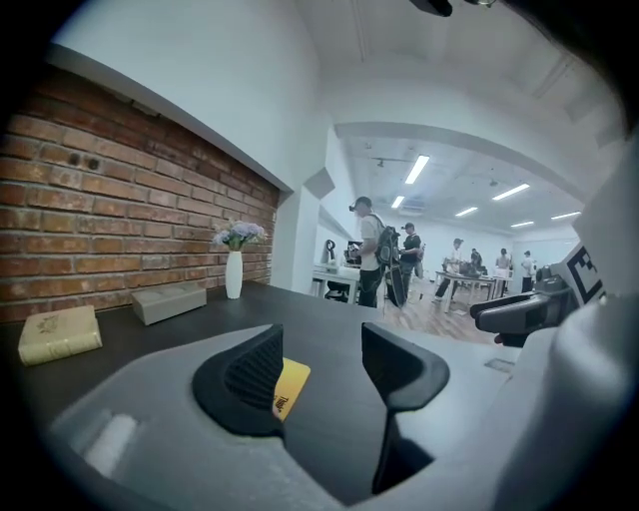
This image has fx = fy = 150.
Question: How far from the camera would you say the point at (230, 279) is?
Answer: Roughly 0.589 meters from the viewpoint.

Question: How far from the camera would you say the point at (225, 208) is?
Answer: Roughly 0.683 meters from the viewpoint.

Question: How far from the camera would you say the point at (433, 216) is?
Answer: Roughly 4.799 meters from the viewpoint.

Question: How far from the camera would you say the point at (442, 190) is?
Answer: Roughly 3.430 meters from the viewpoint.

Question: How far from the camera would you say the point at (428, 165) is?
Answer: Roughly 2.622 meters from the viewpoint.

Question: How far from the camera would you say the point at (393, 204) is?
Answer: Roughly 4.753 meters from the viewpoint.

